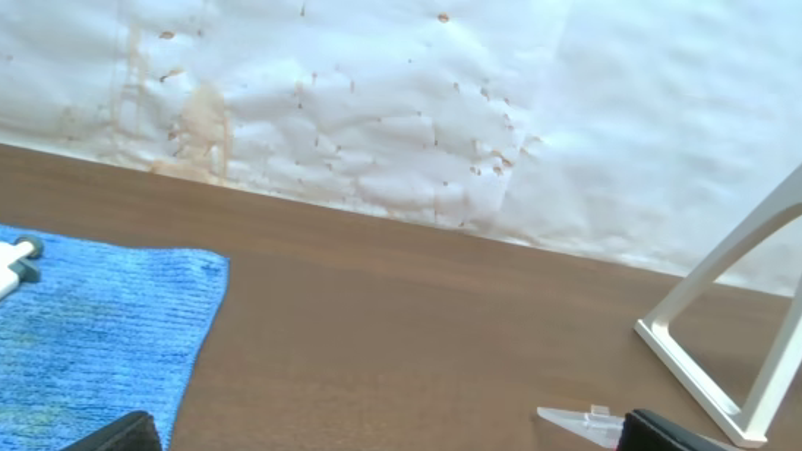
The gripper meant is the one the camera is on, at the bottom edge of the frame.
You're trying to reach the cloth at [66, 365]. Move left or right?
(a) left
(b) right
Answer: (a)
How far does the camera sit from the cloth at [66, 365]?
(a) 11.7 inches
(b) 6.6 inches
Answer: (a)
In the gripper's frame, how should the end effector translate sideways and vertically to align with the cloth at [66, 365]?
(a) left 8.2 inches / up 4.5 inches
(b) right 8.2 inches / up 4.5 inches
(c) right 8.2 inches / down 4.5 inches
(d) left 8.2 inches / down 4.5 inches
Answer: (d)
